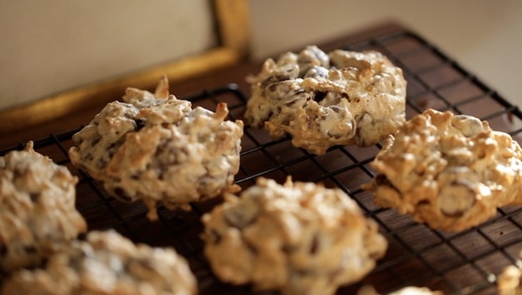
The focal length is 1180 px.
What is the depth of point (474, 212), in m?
0.395
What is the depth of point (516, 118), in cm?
48.2
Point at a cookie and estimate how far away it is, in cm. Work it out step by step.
Location: (160, 150)
Endpoints: (76, 144), (238, 155)
Apparent size = √((238 − 76)² + (155 − 144)²) = 162 px
True size ≈ 5.6 cm
Distance from the camera = focal length × true size / apparent size = 1180 × 5.6 / 162 = 40.8 cm
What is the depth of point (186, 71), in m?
0.563
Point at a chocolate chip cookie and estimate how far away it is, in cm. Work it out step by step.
Location: (327, 97)
Endpoints: (248, 100), (404, 97)
Apparent size = √((404 − 248)² + (100 − 97)²) = 156 px
True size ≈ 5.8 cm
Distance from the camera = focal length × true size / apparent size = 1180 × 5.8 / 156 = 43.9 cm
